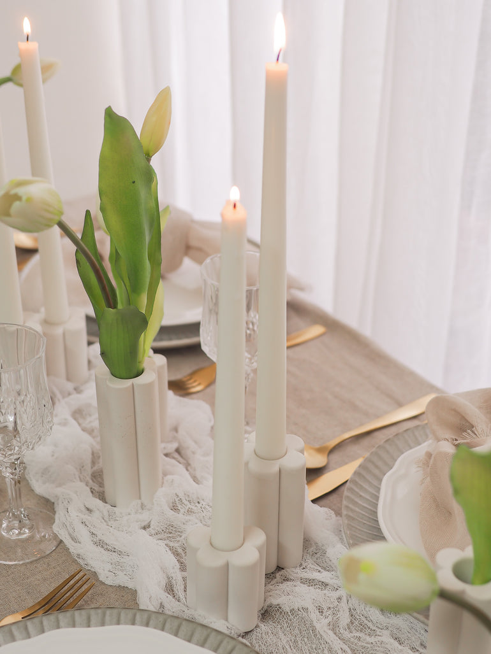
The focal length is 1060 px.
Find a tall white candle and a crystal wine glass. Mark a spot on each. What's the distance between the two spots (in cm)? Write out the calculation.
Tall white candle: at (275, 269), depth: about 73.5 cm
Crystal wine glass: at (249, 325), depth: about 92.6 cm
Offset across the image: about 4.2 cm
Depth offset = 92.6 - 73.5 = 19.1 cm
Total distance = sqrt(offset across the image^2 + depth offset^2) = sqrt(4.2^2 + 19.1^2) = 19.6 cm
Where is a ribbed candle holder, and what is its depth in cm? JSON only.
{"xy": [277, 500], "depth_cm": 77.7}
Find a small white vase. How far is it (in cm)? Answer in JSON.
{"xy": [132, 432], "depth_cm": 83.8}
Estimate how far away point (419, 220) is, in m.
1.534
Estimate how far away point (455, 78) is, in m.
1.391
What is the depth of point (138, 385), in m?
0.827
